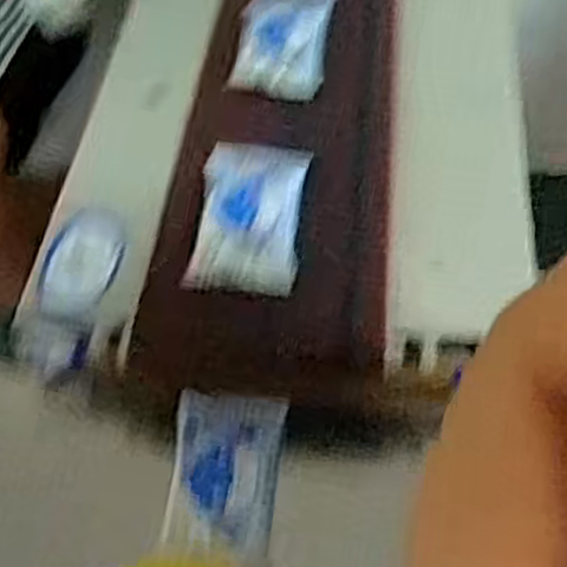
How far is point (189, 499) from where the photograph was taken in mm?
679

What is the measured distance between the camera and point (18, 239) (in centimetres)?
120.6

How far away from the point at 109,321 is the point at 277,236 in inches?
5.87

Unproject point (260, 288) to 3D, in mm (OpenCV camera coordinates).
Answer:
(-17, 4, 729)

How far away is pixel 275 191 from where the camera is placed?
75.5 centimetres

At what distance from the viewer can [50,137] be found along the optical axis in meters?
1.254

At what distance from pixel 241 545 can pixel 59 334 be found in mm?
221

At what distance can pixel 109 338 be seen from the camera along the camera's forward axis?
727 mm

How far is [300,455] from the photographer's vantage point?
2.384 feet

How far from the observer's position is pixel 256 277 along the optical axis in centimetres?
72.9

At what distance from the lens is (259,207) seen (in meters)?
0.752

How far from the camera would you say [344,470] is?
0.726 m

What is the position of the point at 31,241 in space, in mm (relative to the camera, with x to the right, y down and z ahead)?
(-333, -58, 1218)

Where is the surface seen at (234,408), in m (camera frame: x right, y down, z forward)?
(-0.038, 0.100, 0.736)
